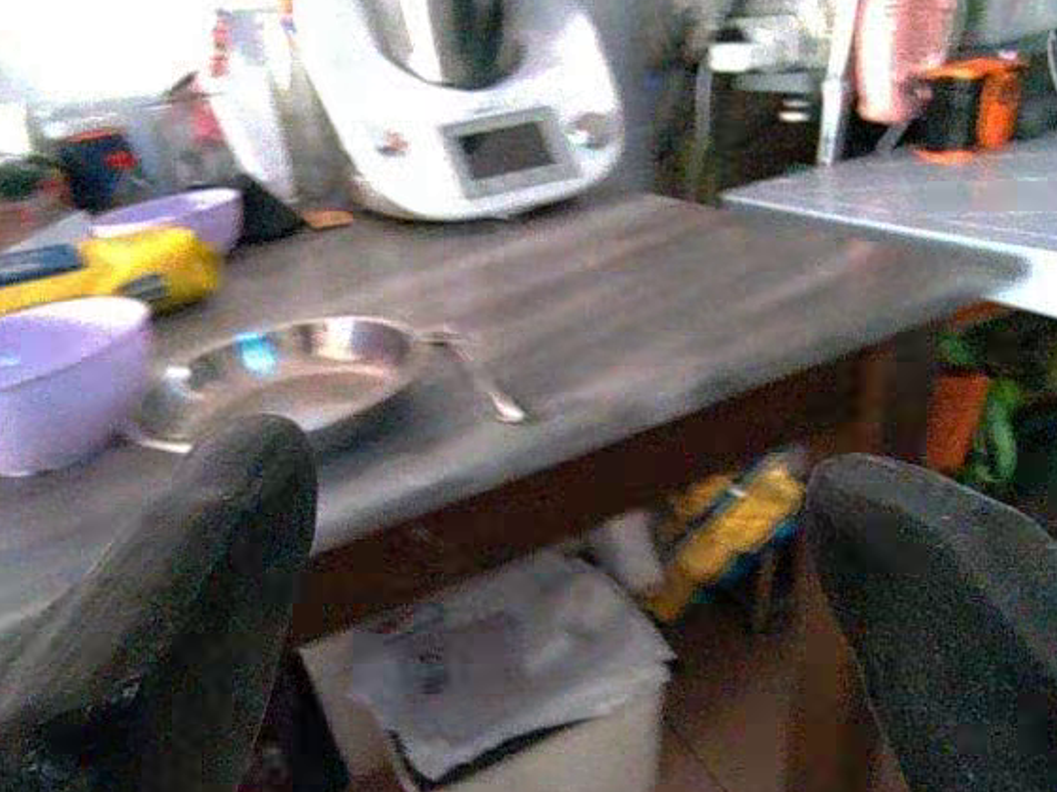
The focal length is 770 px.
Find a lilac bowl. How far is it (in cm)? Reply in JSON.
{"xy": [212, 214], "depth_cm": 71.6}
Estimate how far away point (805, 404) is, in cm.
46.6
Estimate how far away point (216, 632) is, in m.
0.070
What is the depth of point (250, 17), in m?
0.835
